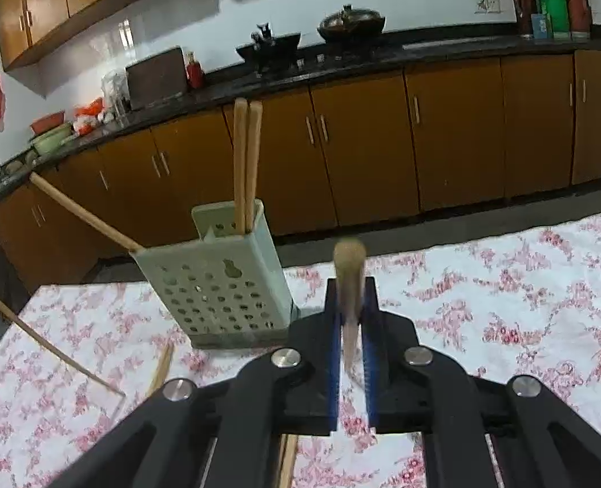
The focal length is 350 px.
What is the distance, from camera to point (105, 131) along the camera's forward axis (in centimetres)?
161.8

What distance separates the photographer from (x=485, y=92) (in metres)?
1.185

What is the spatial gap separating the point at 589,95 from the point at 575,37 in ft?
1.215

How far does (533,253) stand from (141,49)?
7.442ft

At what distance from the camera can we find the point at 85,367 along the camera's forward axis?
0.391 meters

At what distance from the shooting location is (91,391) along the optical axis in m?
0.355

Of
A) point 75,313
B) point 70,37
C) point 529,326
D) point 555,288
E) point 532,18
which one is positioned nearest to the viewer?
point 529,326

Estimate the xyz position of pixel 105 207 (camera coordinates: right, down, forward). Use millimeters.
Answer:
(-1101, -171, 1749)

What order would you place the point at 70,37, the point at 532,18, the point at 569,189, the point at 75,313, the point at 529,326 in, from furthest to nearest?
the point at 70,37
the point at 569,189
the point at 532,18
the point at 75,313
the point at 529,326

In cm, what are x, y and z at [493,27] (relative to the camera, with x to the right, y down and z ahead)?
(103.3, -117.6, 142.9)

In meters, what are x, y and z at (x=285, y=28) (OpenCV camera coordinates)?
(-0.117, -1.147, 1.639)

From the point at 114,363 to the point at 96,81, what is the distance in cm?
228.8

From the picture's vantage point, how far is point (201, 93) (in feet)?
5.232

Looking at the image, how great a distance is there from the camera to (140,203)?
169.9 cm

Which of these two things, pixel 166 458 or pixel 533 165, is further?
pixel 533 165

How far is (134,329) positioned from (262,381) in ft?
1.437

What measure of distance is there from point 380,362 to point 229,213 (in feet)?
0.911

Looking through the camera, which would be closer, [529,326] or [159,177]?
[529,326]

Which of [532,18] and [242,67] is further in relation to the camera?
[242,67]

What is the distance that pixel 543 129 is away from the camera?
121.4 centimetres

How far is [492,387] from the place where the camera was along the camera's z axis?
0.230ft

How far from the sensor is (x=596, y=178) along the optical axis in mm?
1291

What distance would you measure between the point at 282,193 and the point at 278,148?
216mm
